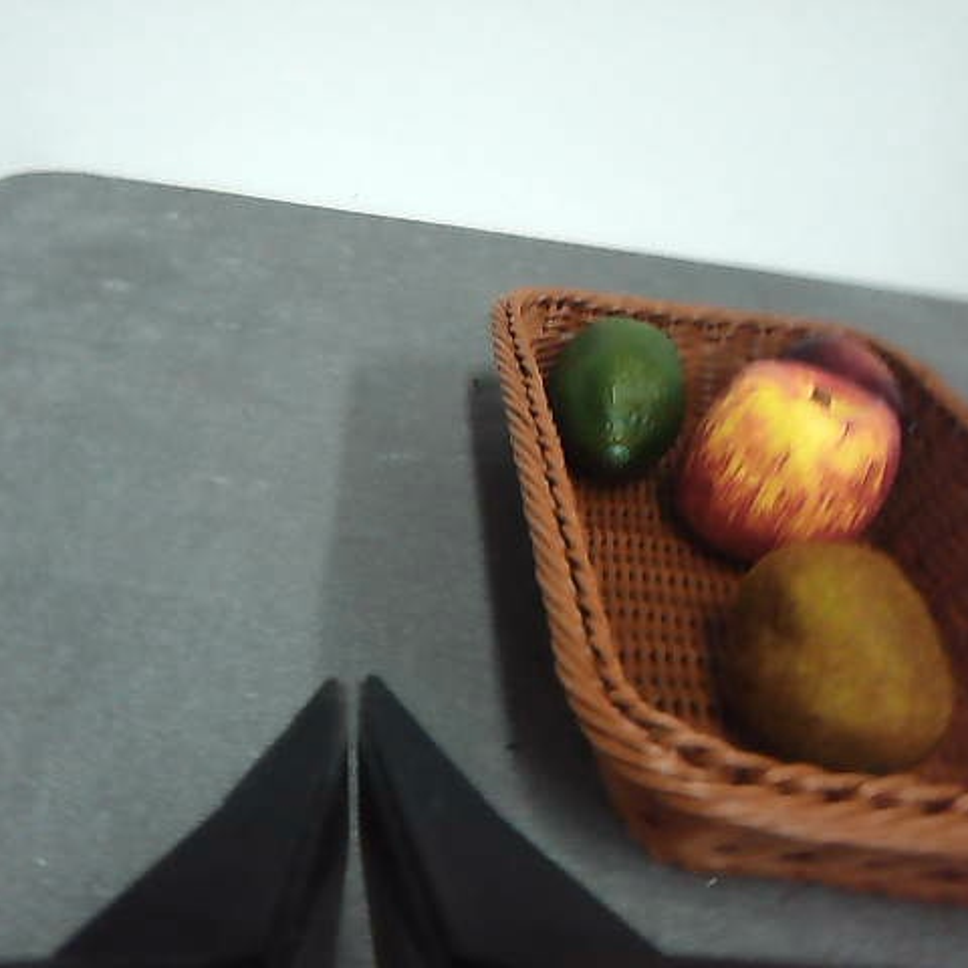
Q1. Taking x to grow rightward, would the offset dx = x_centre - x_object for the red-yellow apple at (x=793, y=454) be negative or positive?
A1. Negative.

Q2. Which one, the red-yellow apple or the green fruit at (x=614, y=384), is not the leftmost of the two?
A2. The red-yellow apple.

